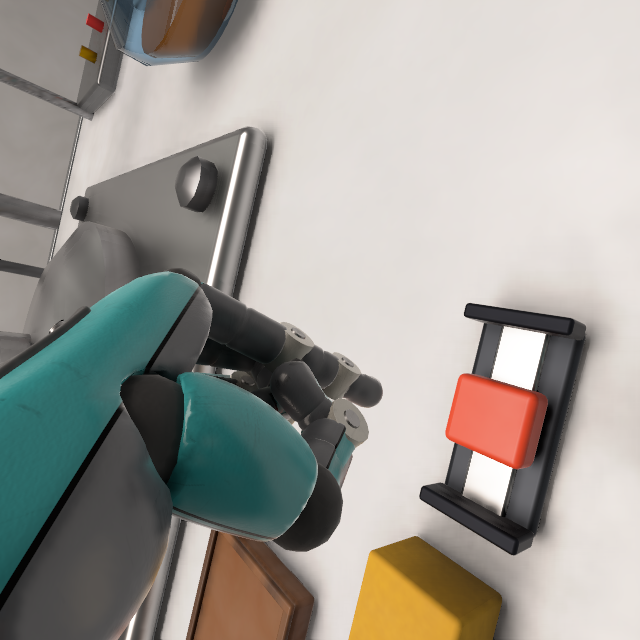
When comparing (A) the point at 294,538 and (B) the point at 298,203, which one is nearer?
(A) the point at 294,538

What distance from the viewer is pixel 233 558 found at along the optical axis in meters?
0.343

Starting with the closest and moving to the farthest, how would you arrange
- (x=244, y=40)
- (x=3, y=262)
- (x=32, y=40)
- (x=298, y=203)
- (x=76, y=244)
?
(x=298, y=203) → (x=244, y=40) → (x=76, y=244) → (x=3, y=262) → (x=32, y=40)

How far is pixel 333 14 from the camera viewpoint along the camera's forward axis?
396 mm

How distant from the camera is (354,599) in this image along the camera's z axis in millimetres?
269

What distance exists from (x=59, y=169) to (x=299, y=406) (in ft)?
11.687

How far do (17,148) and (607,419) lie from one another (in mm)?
3575

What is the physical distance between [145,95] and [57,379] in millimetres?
1031

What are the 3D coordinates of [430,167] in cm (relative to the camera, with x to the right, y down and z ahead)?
(7.6, -10.5, 27.9)

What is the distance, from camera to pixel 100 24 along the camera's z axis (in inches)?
45.28

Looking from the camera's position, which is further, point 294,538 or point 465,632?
point 465,632

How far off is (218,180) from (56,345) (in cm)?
43.0

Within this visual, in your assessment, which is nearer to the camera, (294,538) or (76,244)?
(294,538)

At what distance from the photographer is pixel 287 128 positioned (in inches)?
16.78

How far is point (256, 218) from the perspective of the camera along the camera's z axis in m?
0.444

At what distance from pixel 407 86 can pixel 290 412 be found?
30.3cm

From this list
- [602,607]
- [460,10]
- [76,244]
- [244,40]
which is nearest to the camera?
[602,607]

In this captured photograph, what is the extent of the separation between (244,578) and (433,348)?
0.243m

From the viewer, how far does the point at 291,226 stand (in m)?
0.392

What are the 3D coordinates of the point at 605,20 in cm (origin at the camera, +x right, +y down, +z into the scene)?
(14.8, -15.6, 21.1)

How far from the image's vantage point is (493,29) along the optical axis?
0.260 meters

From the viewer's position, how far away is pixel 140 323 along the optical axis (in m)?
0.065

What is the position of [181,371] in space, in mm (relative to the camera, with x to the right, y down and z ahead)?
(-23, 8, 66)
